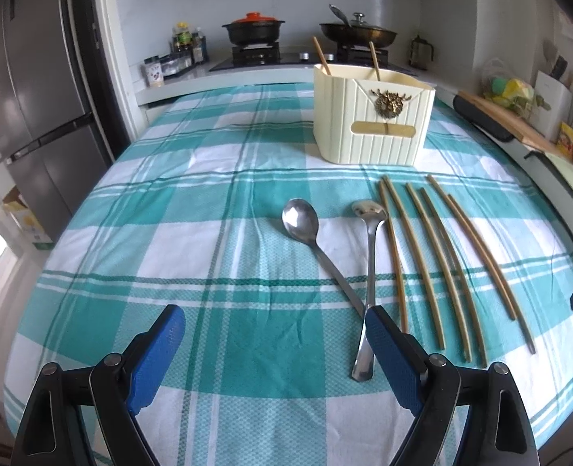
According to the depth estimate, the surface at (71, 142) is six hundred fifty-eight millimetres from the camera.
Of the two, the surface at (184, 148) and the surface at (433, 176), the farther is the surface at (184, 148).
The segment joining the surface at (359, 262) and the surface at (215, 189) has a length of one hundred ninety-four millimetres.
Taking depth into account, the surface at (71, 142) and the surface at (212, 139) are seven hundred seventy-nine millimetres apart.
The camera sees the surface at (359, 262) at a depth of two hundred twenty millimetres.
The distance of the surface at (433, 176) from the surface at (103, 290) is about four hundred forty-nine millimetres.
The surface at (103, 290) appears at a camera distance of one hundred ninety-nine millimetres.
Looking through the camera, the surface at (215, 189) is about three hundred three millimetres away.
